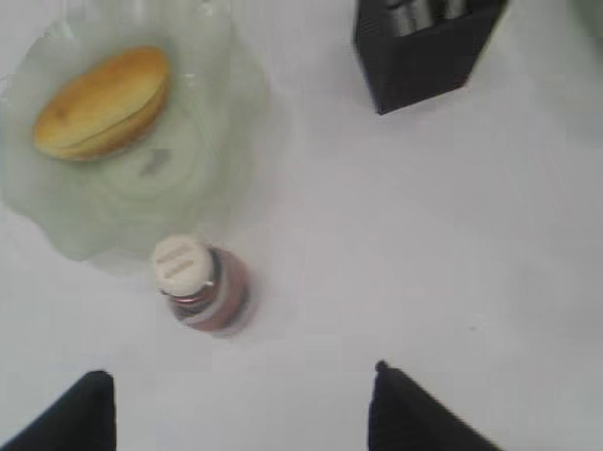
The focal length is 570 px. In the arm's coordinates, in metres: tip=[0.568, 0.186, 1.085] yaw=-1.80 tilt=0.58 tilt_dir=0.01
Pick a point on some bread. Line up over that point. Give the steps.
Bread: pixel (112, 104)
Spot straight below the gripper: (299, 384)
Error right in the picture ≈ -0.138 m
Error up in the picture ≈ 0.209 m
Picture right, in the arm's axes = (cos(yaw), sin(yaw)) = (cos(-1.80), sin(-1.80)) = (-0.227, -0.974)
Picture up, in the arm's axes = (-sin(yaw), cos(yaw)) = (0.974, -0.227)
Move = error right × picture right + error up × picture up = -0.138 × (-0.227, -0.974) + 0.209 × (0.974, -0.227) = (0.235, 0.087) m
Target = tip + move = (0.568, 0.186) + (0.235, 0.087) = (0.803, 0.273) m
Distance to move = √(0.235² + 0.087²) = 0.251 m
Lined up before moving (within 0.02 m)? 0.251 ≥ 0.02, so no
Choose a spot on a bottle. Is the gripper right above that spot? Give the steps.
Bottle: pixel (203, 279)
Spot straight below the gripper: (299, 384)
Error right in the picture ≈ -0.045 m
Error up in the picture ≈ 0.056 m
Picture right, in the arm's axes = (cos(yaw), sin(yaw)) = (cos(-1.80), sin(-1.80)) = (-0.227, -0.974)
Picture up, in the arm's axes = (-sin(yaw), cos(yaw)) = (0.974, -0.227)
Move = error right × picture right + error up × picture up = -0.045 × (-0.227, -0.974) + 0.056 × (0.974, -0.227) = (0.065, 0.031) m
Target = tip + move = (0.568, 0.186) + (0.065, 0.031) = (0.633, 0.217) m
Distance to move = √(0.065² + 0.031²) = 0.072 m
Lined up (within 0.02 m)? 0.072 ≥ 0.02, so no
